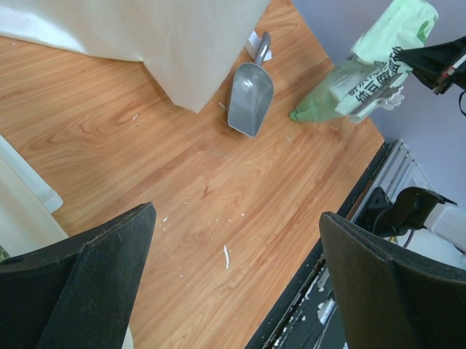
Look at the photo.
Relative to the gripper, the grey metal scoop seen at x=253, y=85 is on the right.
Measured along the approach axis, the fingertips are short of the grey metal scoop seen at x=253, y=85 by 367 millimetres.
